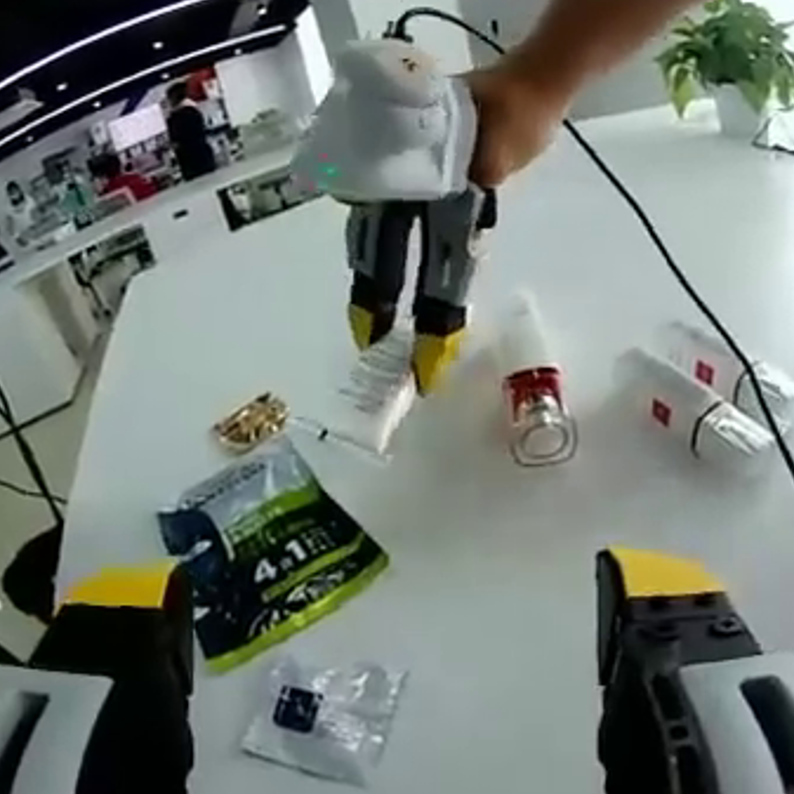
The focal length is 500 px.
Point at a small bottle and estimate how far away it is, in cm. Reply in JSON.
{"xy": [540, 422], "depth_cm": 27.7}
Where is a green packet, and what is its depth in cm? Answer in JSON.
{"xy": [274, 552], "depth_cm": 26.9}
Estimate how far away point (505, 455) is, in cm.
29.5
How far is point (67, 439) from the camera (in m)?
1.979
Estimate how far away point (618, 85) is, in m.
2.480
